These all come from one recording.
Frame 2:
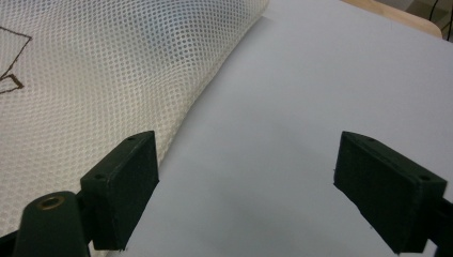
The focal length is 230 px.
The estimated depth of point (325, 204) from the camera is 5.8 inches.
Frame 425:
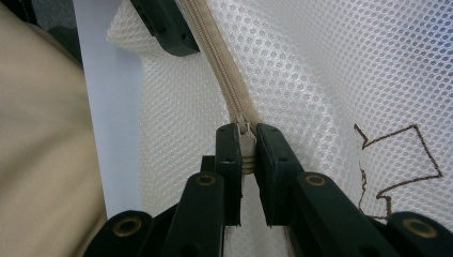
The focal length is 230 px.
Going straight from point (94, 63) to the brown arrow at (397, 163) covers 9.2 inches.
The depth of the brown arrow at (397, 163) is 6.0 inches.
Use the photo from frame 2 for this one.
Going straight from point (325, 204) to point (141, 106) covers 5.5 inches.
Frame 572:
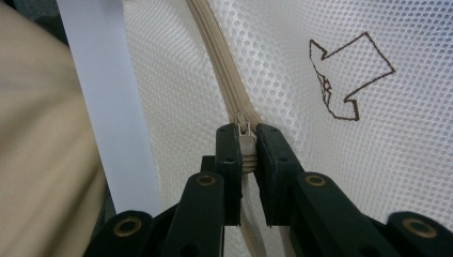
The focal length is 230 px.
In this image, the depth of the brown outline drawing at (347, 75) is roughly 6.6 inches.
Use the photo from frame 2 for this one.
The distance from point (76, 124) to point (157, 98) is 2.2 inches.
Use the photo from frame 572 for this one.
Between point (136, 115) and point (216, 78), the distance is 4.4 inches.
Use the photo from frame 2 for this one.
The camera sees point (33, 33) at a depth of 7.1 inches.
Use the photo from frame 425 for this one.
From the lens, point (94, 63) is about 7.3 inches away.
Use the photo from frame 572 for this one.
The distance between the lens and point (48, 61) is 8.8 inches.
